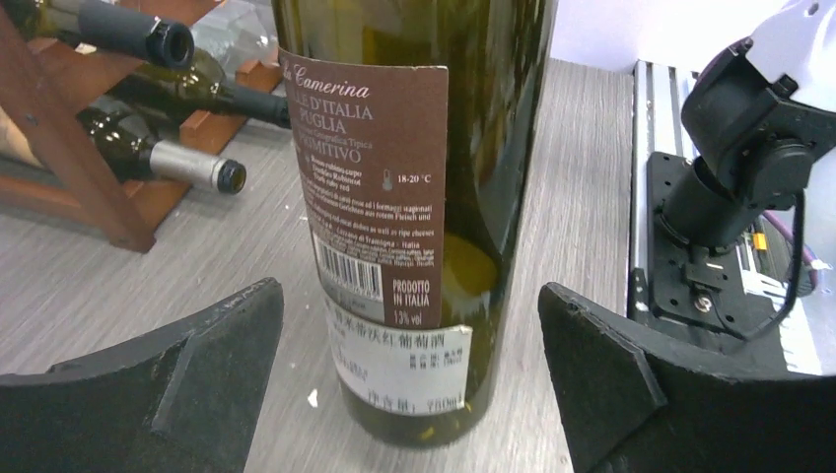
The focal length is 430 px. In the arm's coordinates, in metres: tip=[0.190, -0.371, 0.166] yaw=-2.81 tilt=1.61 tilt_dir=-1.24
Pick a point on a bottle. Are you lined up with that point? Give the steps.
Bottle: pixel (413, 73)
Where the gripper would land if it went straight down: (410, 290)
Offset right in the picture ≈ -0.001 m
Offset up in the picture ≈ 0.001 m
Picture right, in the arm's axes = (cos(yaw), sin(yaw)) = (cos(-2.81), sin(-2.81)) = (-0.946, -0.326)
Picture up, in the arm's axes = (-sin(yaw), cos(yaw)) = (0.326, -0.946)
Move = offset right × picture right + offset up × picture up = -0.001 × (-0.946, -0.326) + 0.001 × (0.326, -0.946) = (0.001, -0.001) m
Goal = tip + move = (0.190, -0.371) + (0.001, -0.001) = (0.191, -0.372) m
Length of the move = √(0.001² + (-0.001)²) = 0.001 m
Lined up (within 0.02 m)? 0.001 < 0.02, so yes
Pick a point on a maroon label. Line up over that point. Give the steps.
Maroon label: pixel (367, 108)
Where the gripper would land if it went straight down: (410, 290)
Offset right in the picture ≈ -0.012 m
Offset up in the picture ≈ 0.000 m
Picture right, in the arm's axes = (cos(yaw), sin(yaw)) = (cos(-2.81), sin(-2.81)) = (-0.946, -0.326)
Picture up, in the arm's axes = (-sin(yaw), cos(yaw)) = (0.326, -0.946)
Move = offset right × picture right + offset up × picture up = -0.012 × (-0.946, -0.326) + 0.000 × (0.326, -0.946) = (0.011, 0.004) m
Goal = tip + move = (0.190, -0.371) + (0.011, 0.004) = (0.201, -0.367) m
Length of the move = √(0.011² + 0.004²) = 0.012 m
Lined up before moving (within 0.02 m)? 0.012 < 0.02, so yes
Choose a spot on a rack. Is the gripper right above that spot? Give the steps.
Rack: pixel (53, 79)
Where the gripper would land if it went straight down: (410, 290)
Offset right in the picture ≈ -0.203 m
Offset up in the picture ≈ 0.139 m
Picture right, in the arm's axes = (cos(yaw), sin(yaw)) = (cos(-2.81), sin(-2.81)) = (-0.946, -0.326)
Picture up, in the arm's axes = (-sin(yaw), cos(yaw)) = (0.326, -0.946)
Move = offset right × picture right + offset up × picture up = -0.203 × (-0.946, -0.326) + 0.139 × (0.326, -0.946) = (0.237, -0.065) m
Goal = tip + move = (0.190, -0.371) + (0.237, -0.065) = (0.427, -0.436) m
Length of the move = √(0.237² + (-0.065)²) = 0.246 m
Lined up (within 0.02 m)? 0.246 ≥ 0.02, so no
